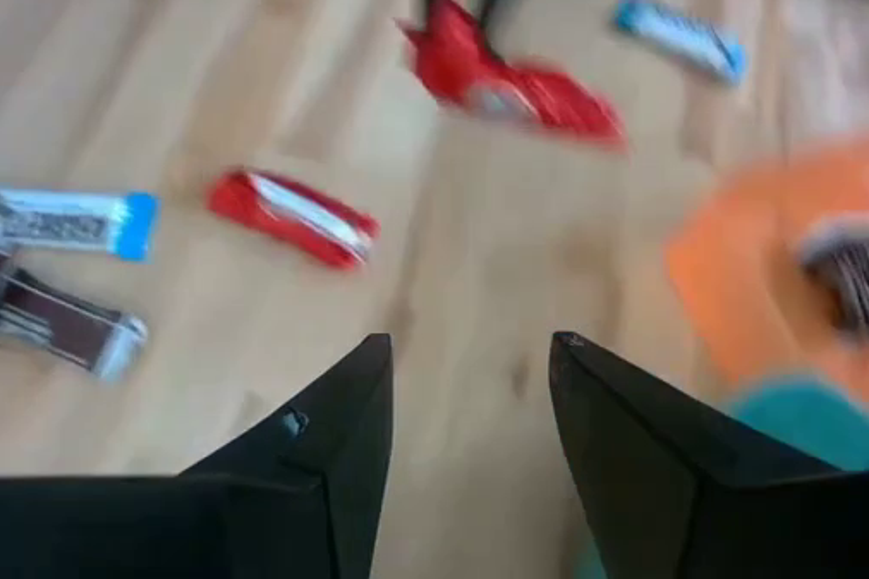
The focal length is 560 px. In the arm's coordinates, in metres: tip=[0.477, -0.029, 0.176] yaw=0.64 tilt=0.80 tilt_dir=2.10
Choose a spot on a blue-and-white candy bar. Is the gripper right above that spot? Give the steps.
Blue-and-white candy bar: at (648, 19)
Where the gripper would land: (410, 460)
Offset right in the picture ≈ 0.150 m
Offset up in the picture ≈ 0.276 m
Picture right, in the arm's axes = (cos(yaw), sin(yaw)) = (cos(0.64), sin(0.64)) = (0.802, 0.597)
Picture up, in the arm's axes = (-sin(yaw), cos(yaw)) = (-0.597, 0.802)
Move = offset right × picture right + offset up × picture up = 0.150 × (0.802, 0.597) + 0.276 × (-0.597, 0.802) = (-0.044, 0.311) m
Goal = tip + move = (0.477, -0.029) + (-0.044, 0.311) = (0.433, 0.282) m
Distance to move = √((-0.044)² + 0.311²) = 0.314 m
Lined up (within 0.02 m)? 0.314 ≥ 0.02, so no
